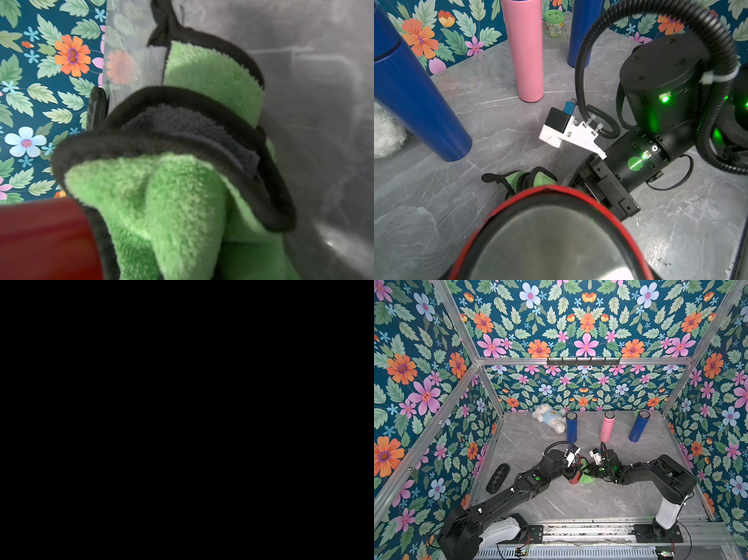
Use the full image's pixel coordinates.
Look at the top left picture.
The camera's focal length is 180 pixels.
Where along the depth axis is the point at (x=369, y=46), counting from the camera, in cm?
Looks like 6.5cm.
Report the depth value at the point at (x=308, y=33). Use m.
The depth is 0.082m.
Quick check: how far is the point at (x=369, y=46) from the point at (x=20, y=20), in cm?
Around 66.2cm, point to point.
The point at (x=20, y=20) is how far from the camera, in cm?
Depth: 44.4cm.
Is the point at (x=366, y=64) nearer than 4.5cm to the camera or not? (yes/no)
no
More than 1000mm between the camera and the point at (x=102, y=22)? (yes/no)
no
